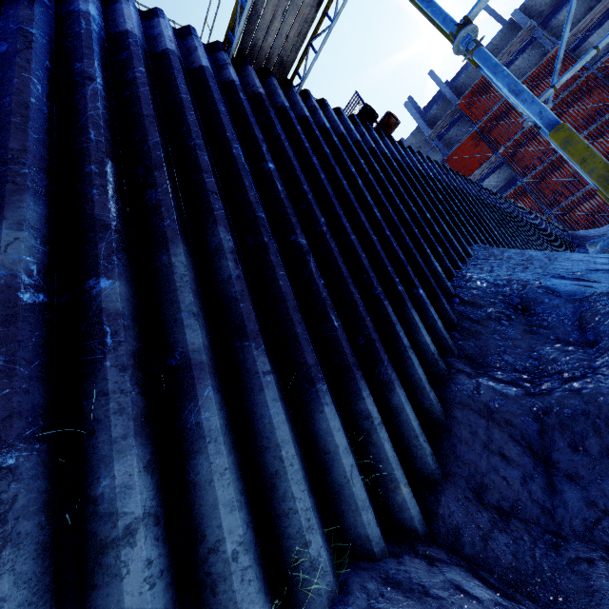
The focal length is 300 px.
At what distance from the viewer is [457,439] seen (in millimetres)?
3086

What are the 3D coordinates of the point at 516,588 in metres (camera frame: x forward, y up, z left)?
(1.97, -1.84, -1.37)

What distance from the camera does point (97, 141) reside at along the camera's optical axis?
2730mm

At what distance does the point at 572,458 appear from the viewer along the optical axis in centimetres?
252

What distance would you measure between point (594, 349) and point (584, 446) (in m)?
1.47

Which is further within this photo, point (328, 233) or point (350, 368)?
point (328, 233)

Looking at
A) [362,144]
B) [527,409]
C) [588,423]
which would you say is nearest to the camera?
[588,423]

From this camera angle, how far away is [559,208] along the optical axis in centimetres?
2633

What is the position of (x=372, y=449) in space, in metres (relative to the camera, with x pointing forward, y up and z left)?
(2.69, -1.28, -0.60)

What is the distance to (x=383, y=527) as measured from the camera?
2.44m

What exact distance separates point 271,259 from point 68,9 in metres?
4.03

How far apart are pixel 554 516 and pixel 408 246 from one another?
155 inches

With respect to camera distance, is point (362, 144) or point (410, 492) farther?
point (362, 144)

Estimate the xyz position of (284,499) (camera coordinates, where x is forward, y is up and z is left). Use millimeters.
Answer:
(2055, -1313, 132)

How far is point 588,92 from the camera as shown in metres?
26.5

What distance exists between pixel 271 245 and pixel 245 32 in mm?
4805

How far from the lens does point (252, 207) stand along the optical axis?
345 centimetres

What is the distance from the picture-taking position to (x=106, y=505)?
1566 millimetres

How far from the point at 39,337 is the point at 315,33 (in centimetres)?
679

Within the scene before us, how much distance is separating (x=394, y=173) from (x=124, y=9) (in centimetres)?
554

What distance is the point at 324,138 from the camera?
19.7 feet

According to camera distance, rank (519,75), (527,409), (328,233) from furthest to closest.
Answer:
(519,75) → (328,233) → (527,409)

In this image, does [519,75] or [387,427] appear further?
[519,75]
